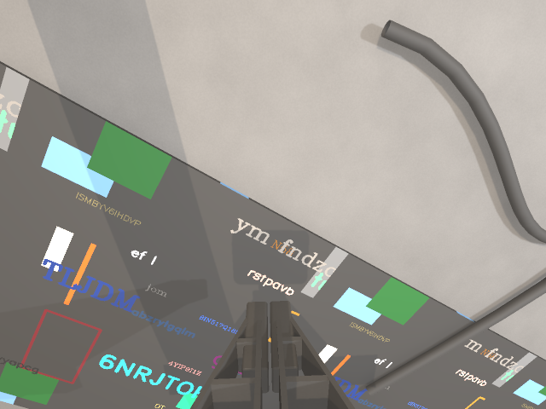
**Question:** In this picture, how far from the camera is point (521, 302) (millimeters)?
**Answer:** Approximately 184 mm.

**Question:** In this picture, how far from the camera is point (508, 160) (millimeters)?
**Answer:** Approximately 146 mm.

**Question:** In this picture, how far from the camera is point (155, 116) (millimeters)?
**Answer:** Approximately 137 mm.

